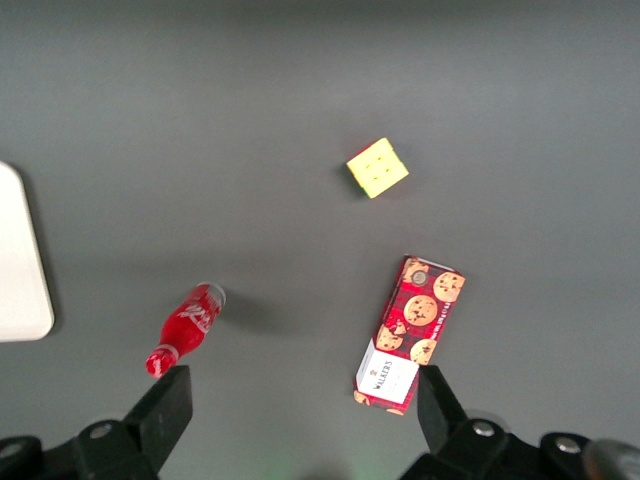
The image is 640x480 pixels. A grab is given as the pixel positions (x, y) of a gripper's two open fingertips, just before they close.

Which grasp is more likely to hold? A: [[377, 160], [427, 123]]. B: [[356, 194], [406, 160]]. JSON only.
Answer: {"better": "B", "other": "finger_hits_object"}

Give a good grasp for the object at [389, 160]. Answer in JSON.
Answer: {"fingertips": [[349, 184], [398, 150]]}

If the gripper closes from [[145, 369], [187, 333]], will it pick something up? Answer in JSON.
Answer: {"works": true}

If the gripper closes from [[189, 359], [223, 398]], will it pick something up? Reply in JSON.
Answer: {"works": false, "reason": "misses"}

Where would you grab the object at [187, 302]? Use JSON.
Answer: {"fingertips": [[143, 338], [195, 358]]}

